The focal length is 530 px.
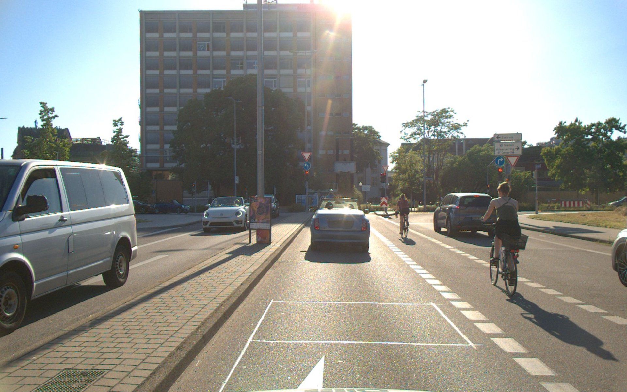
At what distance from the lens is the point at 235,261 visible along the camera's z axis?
1069 centimetres

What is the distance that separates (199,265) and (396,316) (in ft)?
15.7

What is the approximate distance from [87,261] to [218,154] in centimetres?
7290

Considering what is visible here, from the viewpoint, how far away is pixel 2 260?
564 centimetres

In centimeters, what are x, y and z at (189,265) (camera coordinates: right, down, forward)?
(-269, 144, 1096)

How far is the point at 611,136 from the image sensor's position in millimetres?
72339

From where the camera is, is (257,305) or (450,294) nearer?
(257,305)

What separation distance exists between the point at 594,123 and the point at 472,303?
7677cm

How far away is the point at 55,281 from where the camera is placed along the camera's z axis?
667 centimetres

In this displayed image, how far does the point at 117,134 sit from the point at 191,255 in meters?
21.7

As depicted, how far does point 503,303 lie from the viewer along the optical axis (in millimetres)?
7516

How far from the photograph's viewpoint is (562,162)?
73.9m

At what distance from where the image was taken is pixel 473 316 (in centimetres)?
669

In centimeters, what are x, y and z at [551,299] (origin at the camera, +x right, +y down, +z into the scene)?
(353, 153, 800)

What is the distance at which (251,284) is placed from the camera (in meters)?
8.29

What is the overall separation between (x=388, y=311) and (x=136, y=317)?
3.12 meters

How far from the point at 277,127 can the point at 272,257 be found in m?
69.1

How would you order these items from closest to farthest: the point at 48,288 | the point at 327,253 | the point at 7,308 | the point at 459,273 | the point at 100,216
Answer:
1. the point at 7,308
2. the point at 48,288
3. the point at 100,216
4. the point at 459,273
5. the point at 327,253

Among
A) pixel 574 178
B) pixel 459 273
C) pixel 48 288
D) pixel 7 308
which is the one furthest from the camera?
pixel 574 178

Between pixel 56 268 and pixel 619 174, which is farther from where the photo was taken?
pixel 619 174

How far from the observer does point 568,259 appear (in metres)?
13.2

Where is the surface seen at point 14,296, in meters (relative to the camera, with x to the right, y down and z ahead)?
(-3.37, 1.10, 5.84)

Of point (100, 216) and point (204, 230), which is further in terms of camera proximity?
point (204, 230)
